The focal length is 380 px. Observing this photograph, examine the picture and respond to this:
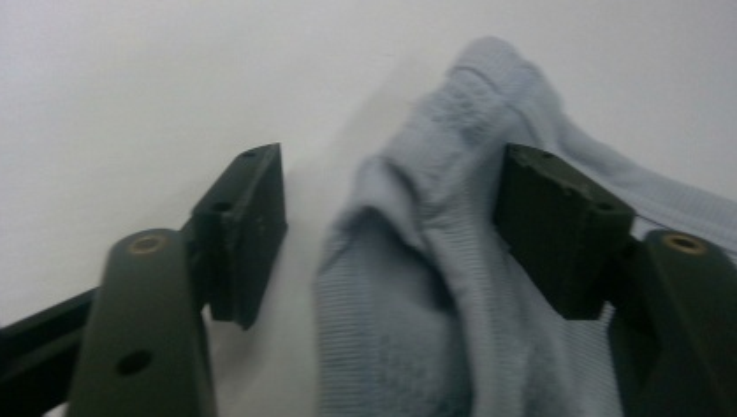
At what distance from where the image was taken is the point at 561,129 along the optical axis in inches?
4.79

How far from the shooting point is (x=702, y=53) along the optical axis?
0.569ft

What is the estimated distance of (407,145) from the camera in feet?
0.31

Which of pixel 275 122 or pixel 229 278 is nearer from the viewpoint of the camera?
pixel 229 278

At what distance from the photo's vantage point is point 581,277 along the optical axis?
2.97 inches

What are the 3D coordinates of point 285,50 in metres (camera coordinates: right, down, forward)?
(-0.028, -0.053, 0.128)

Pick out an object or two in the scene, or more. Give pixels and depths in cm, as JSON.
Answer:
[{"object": "blue cloth", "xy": [435, 227], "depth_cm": 9.6}]

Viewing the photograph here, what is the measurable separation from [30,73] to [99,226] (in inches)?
2.07

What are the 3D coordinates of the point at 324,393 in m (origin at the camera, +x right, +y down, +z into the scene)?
(-0.010, 0.041, 0.085)

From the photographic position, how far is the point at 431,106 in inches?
3.92

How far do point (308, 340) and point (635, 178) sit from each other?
0.12m

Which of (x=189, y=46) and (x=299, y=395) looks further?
(x=189, y=46)

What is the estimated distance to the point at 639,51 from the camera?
6.49 inches

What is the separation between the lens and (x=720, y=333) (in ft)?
0.17

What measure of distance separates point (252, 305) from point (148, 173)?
0.05 meters

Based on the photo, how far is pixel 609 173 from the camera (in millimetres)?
124

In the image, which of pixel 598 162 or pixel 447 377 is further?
pixel 598 162

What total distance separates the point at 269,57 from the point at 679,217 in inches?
5.61
